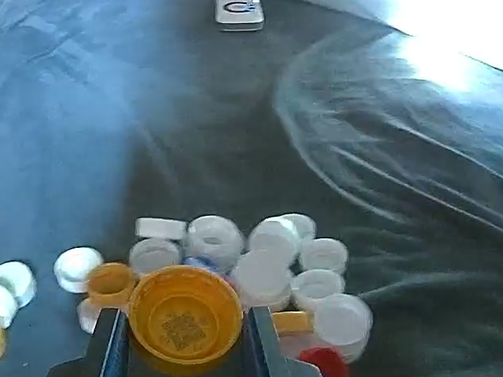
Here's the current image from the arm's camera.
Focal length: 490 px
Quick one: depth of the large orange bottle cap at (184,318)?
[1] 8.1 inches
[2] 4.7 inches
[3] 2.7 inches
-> 2
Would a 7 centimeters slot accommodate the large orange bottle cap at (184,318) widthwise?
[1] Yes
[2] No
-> 1
